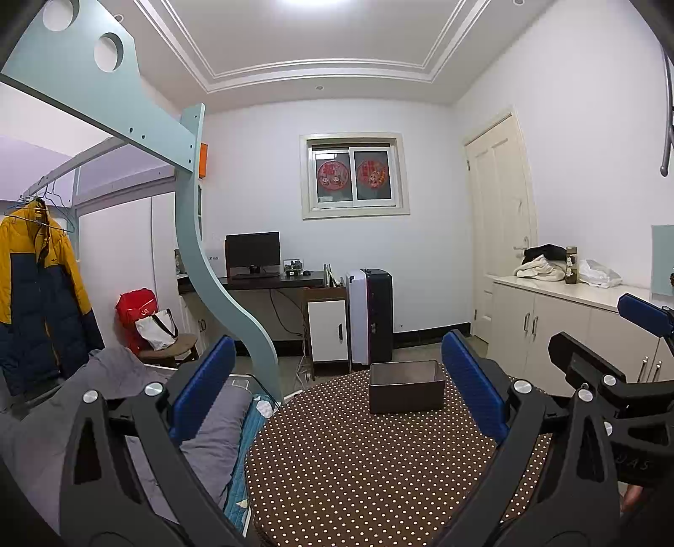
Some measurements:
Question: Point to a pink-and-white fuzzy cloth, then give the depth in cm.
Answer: I'd need a view that shows the pink-and-white fuzzy cloth, and this one doesn't.

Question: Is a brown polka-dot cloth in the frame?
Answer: yes

